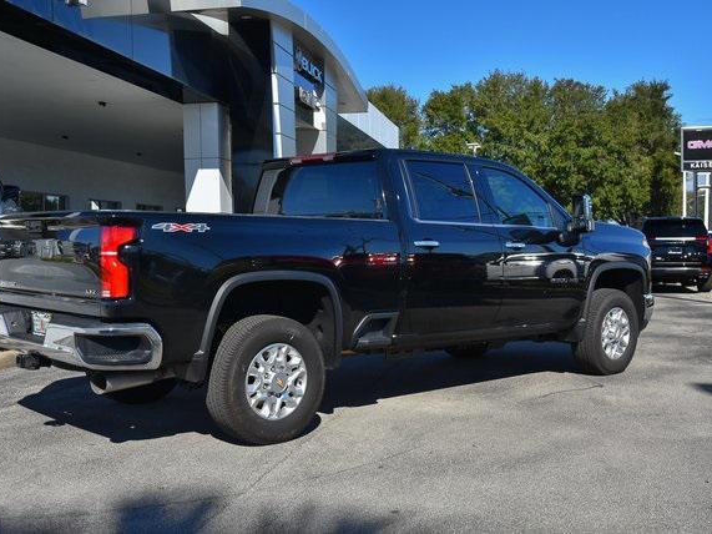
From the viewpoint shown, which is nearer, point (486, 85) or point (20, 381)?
point (20, 381)

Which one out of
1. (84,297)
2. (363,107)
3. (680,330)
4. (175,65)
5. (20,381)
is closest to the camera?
(84,297)

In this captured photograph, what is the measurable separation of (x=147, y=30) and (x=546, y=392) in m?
10.7

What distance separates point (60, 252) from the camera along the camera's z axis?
186 inches

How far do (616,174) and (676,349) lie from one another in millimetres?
32853

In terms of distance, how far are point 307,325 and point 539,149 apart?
3531cm

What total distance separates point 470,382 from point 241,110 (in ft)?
38.2

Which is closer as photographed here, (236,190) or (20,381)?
(20,381)

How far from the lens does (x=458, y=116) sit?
52.7 metres

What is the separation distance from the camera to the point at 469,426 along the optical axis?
18.2ft

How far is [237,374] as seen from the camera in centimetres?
480

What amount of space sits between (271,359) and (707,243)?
14834 millimetres

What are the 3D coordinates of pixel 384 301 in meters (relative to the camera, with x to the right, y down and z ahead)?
(0.21, 0.25, 5.53)

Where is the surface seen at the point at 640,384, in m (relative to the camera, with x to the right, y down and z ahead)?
(2.63, 1.09, 7.00)

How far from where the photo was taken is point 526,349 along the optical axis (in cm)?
912

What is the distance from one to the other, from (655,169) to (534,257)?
51.2 metres

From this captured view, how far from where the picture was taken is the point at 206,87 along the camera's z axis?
16040mm

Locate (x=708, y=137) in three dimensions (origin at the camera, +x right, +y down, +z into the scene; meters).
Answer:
(18.14, -6.64, 38.89)

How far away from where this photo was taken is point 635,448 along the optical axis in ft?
16.4

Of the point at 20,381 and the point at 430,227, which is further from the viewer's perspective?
the point at 20,381

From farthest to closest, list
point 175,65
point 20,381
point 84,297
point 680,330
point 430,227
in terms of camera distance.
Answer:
1. point 175,65
2. point 680,330
3. point 20,381
4. point 430,227
5. point 84,297

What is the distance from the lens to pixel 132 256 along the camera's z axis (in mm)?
4376

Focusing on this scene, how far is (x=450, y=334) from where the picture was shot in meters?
5.99
